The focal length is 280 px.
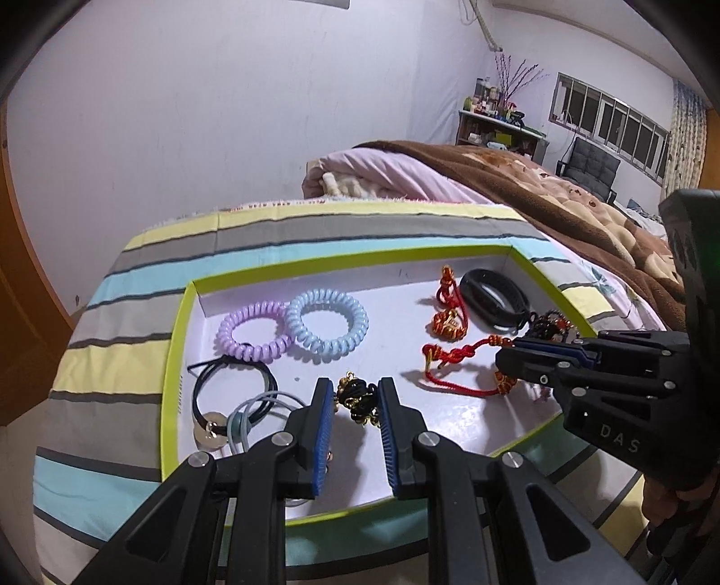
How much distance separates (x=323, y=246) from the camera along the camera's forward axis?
25.8 centimetres

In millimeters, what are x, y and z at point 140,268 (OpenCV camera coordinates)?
(-227, -48, 222)

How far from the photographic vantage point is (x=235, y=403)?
0.137m

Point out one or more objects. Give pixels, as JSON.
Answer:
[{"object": "lilac coil hair tie", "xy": [252, 333]}, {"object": "pale blue coil hair tie", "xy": [326, 325]}]

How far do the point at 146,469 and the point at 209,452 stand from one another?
0.144ft

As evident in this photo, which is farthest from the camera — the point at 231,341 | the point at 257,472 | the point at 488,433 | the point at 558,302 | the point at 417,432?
the point at 558,302

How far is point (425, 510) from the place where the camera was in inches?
4.18

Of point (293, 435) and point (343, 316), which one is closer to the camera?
point (293, 435)

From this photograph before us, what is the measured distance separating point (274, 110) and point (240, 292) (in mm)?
1165

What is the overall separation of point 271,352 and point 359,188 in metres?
0.501

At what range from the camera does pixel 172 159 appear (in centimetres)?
75.1

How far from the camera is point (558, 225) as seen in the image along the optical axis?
51.4 cm

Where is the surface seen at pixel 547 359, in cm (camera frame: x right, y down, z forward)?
(10.3, 2.4, 12.3)

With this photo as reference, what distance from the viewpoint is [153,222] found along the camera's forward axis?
83.8cm

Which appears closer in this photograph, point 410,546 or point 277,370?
point 410,546

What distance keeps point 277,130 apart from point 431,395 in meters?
1.265

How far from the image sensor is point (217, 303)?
0.178 m

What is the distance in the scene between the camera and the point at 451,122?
1764 mm
